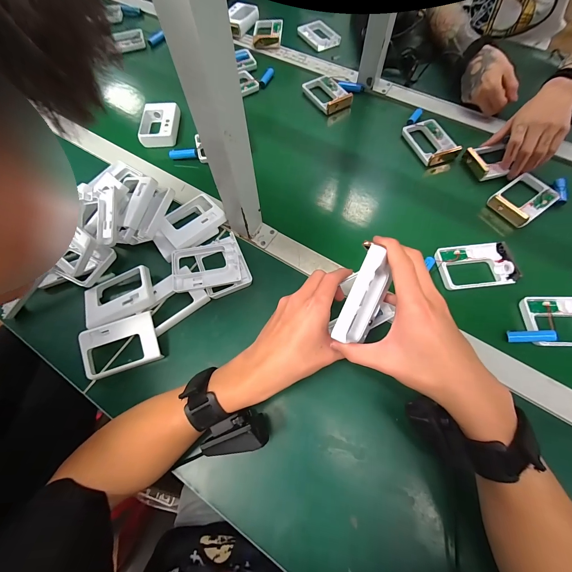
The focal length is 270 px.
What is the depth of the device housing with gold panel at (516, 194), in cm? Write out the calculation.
Endpoints: (501, 217), (544, 183)
Physical span ≈ 9.1 cm
Apparent span = sqrt((544 - 501)^2 + (217 - 183)^2) = 55 px
Depth = focal length * physical span / apparent span = 270 * 9.1 / 55 = 44.7 cm
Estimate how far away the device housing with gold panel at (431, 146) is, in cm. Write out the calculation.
Endpoints: (417, 122), (448, 163)
Physical span ≈ 9.5 cm
Apparent span = sqrt((448 - 417)^2 + (163 - 122)^2) = 51 px
Depth = focal length * physical span / apparent span = 270 * 9.5 / 51 = 50.3 cm
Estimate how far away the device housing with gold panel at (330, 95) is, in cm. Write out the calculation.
Endpoints: (308, 81), (345, 109)
Physical span ≈ 9.7 cm
Apparent span = sqrt((345 - 308)^2 + (109 - 81)^2) = 46 px
Depth = focal length * physical span / apparent span = 270 * 9.7 / 46 = 56.9 cm
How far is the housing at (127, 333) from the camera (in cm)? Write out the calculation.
Endpoints: (81, 359), (156, 335)
Physical span ≈ 10.3 cm
Apparent span = sqrt((156 - 81)^2 + (359 - 335)^2) = 79 px
Depth = focal length * physical span / apparent span = 270 * 10.3 / 79 = 35.2 cm
